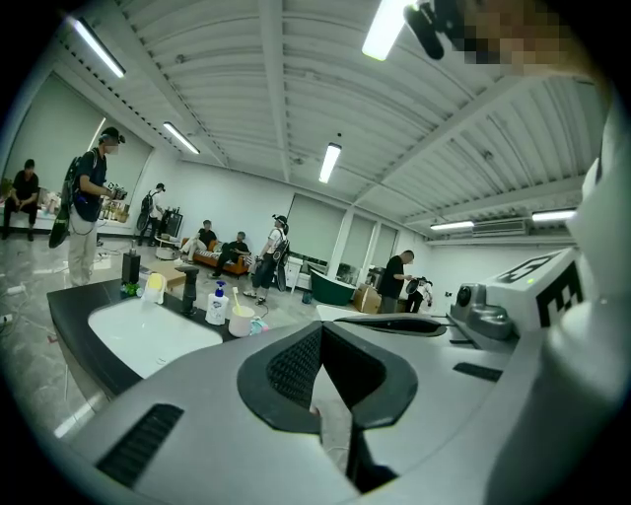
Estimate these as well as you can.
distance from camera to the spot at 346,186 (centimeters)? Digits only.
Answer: 343.2
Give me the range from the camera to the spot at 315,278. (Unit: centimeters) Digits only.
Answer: 342.8
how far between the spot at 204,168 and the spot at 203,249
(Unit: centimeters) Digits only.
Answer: 247.1
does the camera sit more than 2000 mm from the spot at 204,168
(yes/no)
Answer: Yes
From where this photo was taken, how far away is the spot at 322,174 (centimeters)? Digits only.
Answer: 255.0
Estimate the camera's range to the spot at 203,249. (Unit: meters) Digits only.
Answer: 3.074
